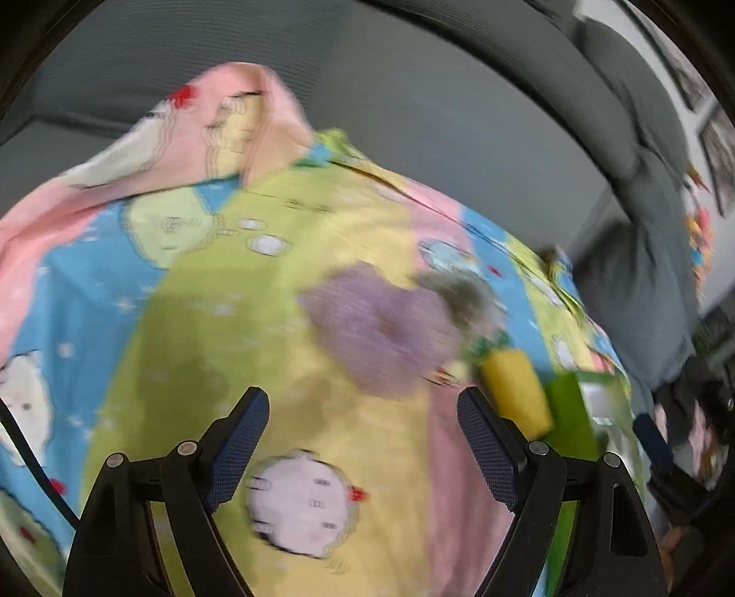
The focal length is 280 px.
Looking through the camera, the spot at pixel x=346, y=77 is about 36.7 centimeters away.
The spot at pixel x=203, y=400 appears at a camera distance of 15.4 centimeters.
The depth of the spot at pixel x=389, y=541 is 14.4 centimeters.
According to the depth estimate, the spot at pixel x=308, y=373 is 19.7 centimeters from the camera.
